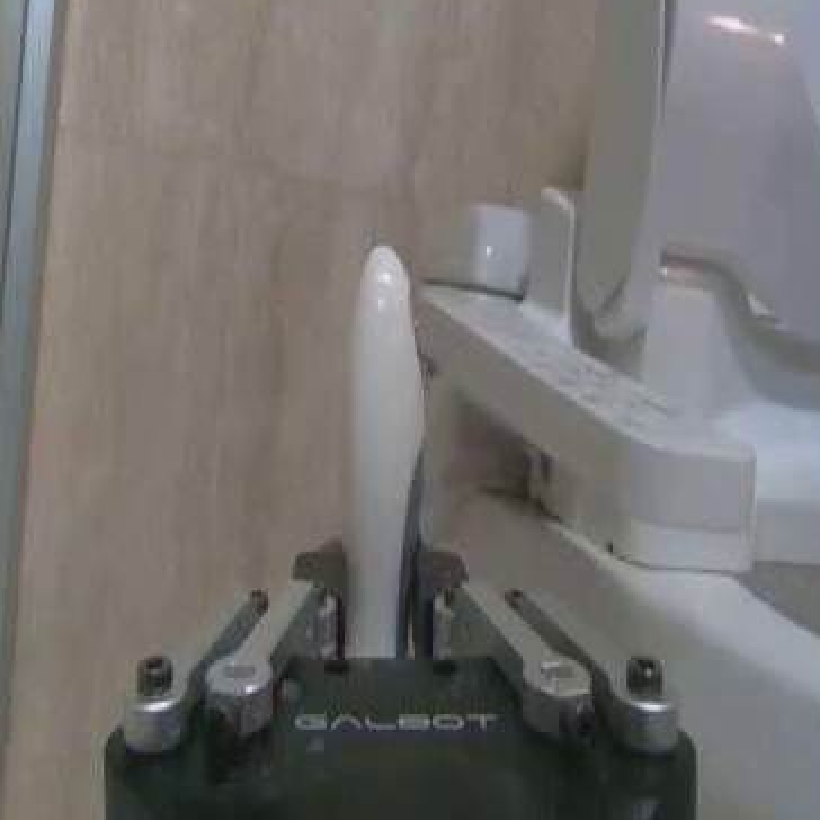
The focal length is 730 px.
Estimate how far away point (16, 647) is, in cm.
71.9
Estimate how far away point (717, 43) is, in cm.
46.5
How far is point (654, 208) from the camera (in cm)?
47.6
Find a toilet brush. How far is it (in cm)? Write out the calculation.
Pixel: (384, 447)
Edge pixels: (350, 451), (420, 452)
Span in the image = sqrt((420 - 350)**2 + (452 - 451)**2) = 70 px
Physical span ~ 1.8 cm
Depth = focal length * physical span / span in the image = 730 * 1.8 / 70 = 18.8 cm
